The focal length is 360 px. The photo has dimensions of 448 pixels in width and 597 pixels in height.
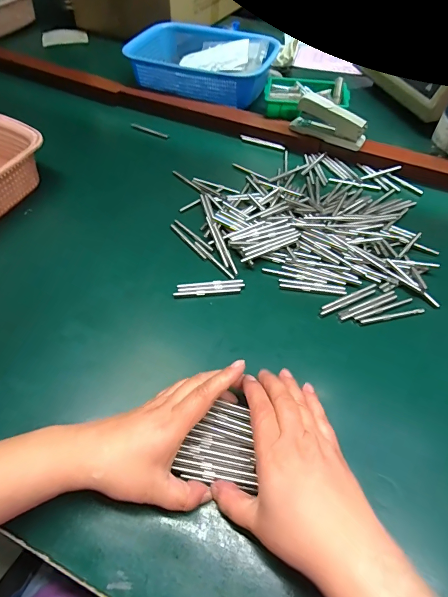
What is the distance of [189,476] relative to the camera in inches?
11.61

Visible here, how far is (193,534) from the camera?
27.8cm

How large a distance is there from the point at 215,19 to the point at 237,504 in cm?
124.0

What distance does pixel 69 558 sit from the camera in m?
0.265

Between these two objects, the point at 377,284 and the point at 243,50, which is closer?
the point at 377,284

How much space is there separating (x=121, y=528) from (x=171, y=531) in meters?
0.039

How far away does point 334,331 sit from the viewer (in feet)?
1.326

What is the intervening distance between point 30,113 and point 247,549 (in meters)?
1.230

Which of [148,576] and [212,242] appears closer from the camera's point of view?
[148,576]

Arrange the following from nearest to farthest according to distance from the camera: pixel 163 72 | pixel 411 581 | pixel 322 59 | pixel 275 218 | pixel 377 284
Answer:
pixel 411 581
pixel 377 284
pixel 275 218
pixel 163 72
pixel 322 59

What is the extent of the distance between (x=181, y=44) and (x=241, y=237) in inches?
24.99

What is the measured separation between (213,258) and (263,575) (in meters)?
0.326

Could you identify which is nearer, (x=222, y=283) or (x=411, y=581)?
(x=411, y=581)

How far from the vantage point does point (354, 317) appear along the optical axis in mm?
408

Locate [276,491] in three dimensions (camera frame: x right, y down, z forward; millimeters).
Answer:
(36, 132, 246)

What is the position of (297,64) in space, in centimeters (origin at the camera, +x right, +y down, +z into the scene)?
(18.1, -57.6, 88.6)

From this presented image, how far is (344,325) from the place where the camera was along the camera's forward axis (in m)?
0.406

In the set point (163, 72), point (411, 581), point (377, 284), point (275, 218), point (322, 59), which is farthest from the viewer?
point (322, 59)

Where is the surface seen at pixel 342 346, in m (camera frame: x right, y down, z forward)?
(0.132, 0.053, 0.402)

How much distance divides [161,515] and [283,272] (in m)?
0.288

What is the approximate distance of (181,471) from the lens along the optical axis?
0.295 metres

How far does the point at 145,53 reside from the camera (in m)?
0.767

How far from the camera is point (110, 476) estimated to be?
260 mm
